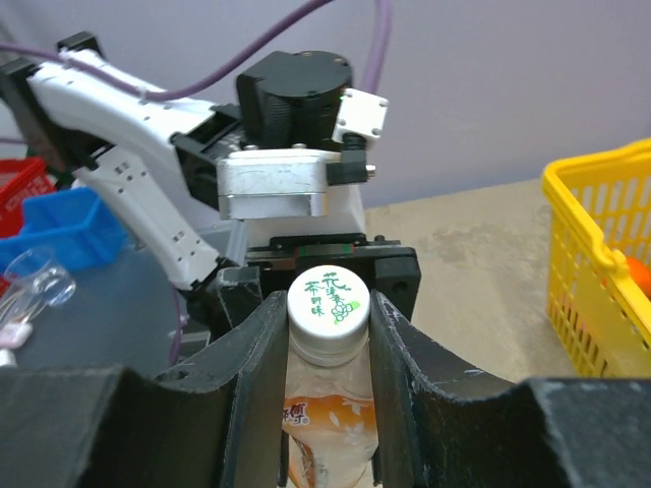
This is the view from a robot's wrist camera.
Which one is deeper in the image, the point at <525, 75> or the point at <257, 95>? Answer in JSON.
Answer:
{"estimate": "point at <525, 75>"}
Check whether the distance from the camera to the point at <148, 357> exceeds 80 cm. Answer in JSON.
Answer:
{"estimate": false}
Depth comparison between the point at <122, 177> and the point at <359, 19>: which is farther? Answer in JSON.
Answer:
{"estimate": "point at <359, 19>"}
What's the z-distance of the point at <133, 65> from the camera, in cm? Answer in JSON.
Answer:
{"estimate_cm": 64.3}
